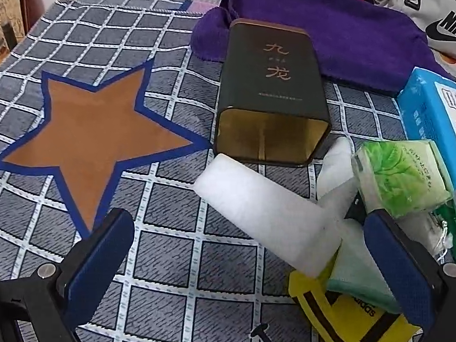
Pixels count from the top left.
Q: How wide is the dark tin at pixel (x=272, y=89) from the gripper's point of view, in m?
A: 0.077 m or so.
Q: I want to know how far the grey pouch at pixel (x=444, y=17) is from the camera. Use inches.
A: Maybe 15.7 in.
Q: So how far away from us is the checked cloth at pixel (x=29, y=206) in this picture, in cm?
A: I'd estimate 15.8 cm.
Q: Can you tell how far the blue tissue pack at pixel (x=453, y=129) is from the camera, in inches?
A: Around 8.6 in.
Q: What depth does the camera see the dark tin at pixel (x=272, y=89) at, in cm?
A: Roughly 19.1 cm from the viewpoint.
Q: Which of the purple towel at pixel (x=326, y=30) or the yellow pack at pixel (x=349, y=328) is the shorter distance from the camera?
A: Going with the yellow pack.
